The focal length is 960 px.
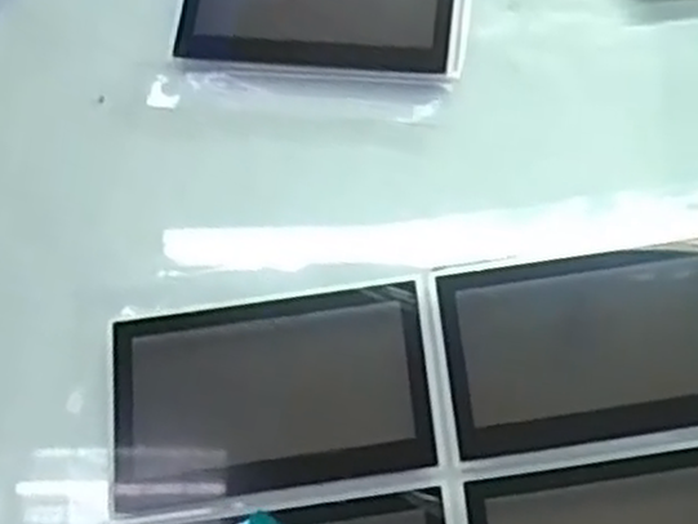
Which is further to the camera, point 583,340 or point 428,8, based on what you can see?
point 428,8

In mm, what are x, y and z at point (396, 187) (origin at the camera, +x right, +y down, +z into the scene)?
(15, -22, 284)

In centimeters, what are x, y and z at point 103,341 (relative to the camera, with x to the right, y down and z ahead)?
(-6.6, 2.2, 27.8)

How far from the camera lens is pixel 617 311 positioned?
26.1 cm

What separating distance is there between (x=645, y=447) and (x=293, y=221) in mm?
119

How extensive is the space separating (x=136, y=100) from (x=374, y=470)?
138 mm

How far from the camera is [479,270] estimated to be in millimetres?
270

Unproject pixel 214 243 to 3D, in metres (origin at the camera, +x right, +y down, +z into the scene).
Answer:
(-0.037, -0.005, 0.286)

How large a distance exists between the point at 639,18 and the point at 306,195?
0.121m

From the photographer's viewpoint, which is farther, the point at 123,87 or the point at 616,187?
the point at 123,87

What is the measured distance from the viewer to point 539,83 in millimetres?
293

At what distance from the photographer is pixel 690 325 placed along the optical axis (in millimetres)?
256

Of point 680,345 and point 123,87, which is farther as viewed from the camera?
point 123,87

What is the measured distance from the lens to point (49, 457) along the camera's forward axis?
0.893ft

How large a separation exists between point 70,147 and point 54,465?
0.098 meters

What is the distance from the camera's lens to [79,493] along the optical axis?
0.266 metres

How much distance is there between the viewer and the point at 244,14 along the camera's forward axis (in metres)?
0.309

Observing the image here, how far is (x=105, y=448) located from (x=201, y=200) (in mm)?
76

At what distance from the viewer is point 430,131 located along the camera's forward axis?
290mm

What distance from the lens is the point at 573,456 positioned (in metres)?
0.251
